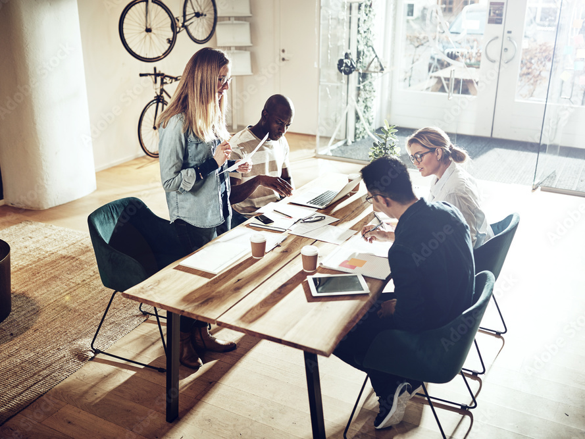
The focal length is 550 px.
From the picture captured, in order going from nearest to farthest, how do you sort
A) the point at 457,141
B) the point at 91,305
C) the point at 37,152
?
the point at 91,305, the point at 37,152, the point at 457,141

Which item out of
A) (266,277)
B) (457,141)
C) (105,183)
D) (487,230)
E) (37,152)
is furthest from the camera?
(457,141)

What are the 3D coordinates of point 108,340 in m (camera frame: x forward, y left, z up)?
(3.15, 1.06, -0.70)

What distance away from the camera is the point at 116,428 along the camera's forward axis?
8.11ft

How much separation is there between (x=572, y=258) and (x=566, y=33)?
245 centimetres

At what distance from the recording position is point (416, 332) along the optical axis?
2104 mm

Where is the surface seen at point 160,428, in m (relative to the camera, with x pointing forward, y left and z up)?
(2.47, 0.60, -0.95)

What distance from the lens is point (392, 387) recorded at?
2.44 meters

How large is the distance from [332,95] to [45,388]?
198 inches

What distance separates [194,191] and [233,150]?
19.6 inches

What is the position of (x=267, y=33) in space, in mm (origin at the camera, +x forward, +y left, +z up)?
(7844, 359, 2667)

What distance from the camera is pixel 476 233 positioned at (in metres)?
2.80

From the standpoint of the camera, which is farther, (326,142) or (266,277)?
(326,142)

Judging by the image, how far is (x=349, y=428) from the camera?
2.48m

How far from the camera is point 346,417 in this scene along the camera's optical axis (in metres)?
2.54

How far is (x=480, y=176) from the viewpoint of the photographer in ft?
20.0

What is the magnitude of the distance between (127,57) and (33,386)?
4.62m

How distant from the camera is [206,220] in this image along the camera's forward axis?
281 cm

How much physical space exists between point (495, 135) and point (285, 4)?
3425 millimetres

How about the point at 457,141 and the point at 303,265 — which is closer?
the point at 303,265

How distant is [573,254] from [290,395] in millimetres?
2759

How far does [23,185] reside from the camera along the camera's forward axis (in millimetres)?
5194

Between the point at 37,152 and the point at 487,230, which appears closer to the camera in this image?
the point at 487,230
